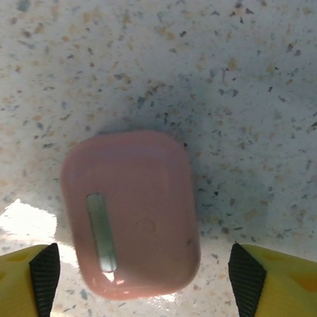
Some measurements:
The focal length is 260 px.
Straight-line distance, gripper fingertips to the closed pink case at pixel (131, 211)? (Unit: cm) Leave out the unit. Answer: 2
